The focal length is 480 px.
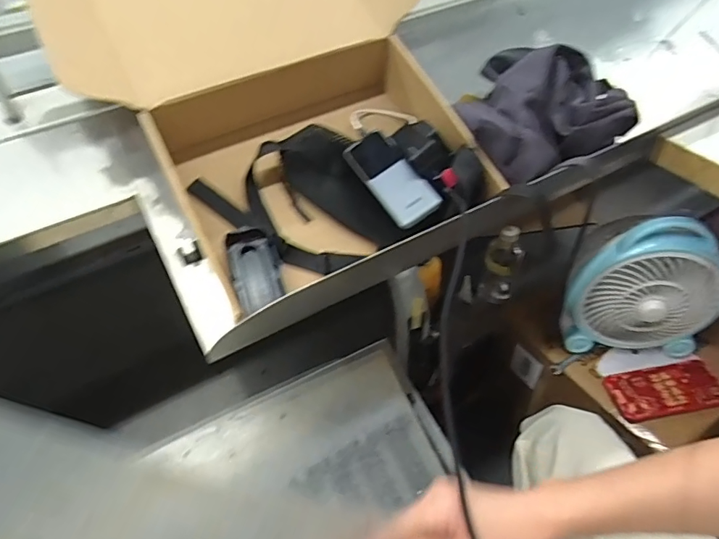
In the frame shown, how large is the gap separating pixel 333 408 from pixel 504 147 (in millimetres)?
384

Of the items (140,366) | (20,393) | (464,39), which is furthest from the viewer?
(140,366)

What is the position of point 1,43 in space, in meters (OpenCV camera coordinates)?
(-0.414, -0.261, 0.551)

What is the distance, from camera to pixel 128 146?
612mm

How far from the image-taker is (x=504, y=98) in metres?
0.59

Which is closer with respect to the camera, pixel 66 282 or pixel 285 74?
pixel 285 74

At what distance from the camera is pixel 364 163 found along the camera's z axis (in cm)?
56.6

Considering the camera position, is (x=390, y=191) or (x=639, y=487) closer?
(x=639, y=487)

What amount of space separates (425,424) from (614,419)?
321 millimetres

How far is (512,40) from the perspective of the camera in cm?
80.5

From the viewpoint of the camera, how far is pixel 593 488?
1.167 ft

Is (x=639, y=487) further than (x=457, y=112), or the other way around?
(x=457, y=112)

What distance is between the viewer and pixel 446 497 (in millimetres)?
371

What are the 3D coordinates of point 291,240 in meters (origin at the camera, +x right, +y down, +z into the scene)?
(-0.079, -0.034, 0.550)

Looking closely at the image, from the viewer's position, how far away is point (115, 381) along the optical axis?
53.43 inches

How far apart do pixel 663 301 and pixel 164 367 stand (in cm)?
125.8

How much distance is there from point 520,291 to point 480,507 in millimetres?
740

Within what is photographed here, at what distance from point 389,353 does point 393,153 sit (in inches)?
10.94

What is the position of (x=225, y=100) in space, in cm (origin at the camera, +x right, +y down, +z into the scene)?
(-15.8, -20.0, 56.6)

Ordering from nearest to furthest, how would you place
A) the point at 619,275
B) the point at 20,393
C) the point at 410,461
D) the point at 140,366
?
the point at 410,461
the point at 619,275
the point at 20,393
the point at 140,366

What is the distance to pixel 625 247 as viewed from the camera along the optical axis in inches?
26.37

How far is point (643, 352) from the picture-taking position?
802 mm

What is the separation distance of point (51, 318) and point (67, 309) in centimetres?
4.4
